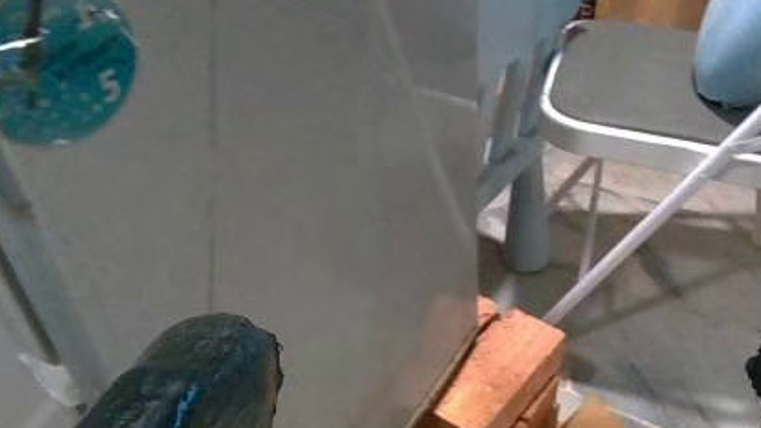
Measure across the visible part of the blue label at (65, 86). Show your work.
True size ≈ 5.3 cm
Endpoints: (42, 17), (82, 136)
Size in the image = √((82 - 42)² + (136 - 17)²) = 126 px
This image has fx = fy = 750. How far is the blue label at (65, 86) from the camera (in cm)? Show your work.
Distance = focal length × true size / size in the image = 750 × 5.3 / 126 = 31.5 cm
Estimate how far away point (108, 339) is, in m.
0.40
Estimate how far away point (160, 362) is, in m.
0.08
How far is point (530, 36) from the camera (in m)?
0.97
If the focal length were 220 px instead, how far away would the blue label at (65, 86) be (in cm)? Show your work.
Distance = focal length × true size / size in the image = 220 × 5.3 / 126 = 9.3 cm
